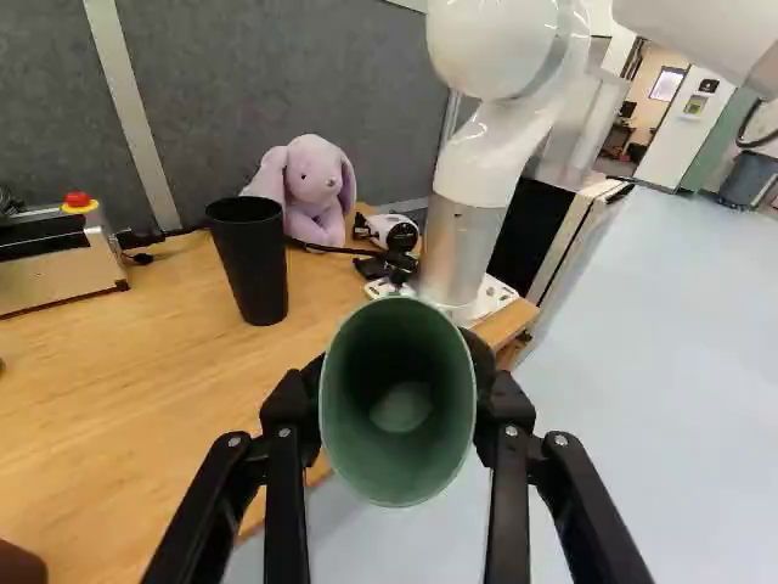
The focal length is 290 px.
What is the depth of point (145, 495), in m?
0.26
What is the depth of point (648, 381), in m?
1.45
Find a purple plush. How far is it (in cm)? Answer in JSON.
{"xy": [313, 189], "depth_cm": 53.9}
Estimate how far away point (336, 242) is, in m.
0.63
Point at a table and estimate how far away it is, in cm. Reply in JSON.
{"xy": [133, 378], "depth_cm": 34.6}
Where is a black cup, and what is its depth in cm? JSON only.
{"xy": [253, 260], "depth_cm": 36.6}
